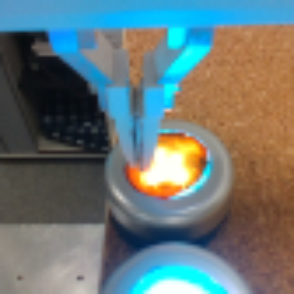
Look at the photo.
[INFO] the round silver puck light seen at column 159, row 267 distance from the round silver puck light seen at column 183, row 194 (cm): 3.8
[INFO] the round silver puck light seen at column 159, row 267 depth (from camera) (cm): 15.3
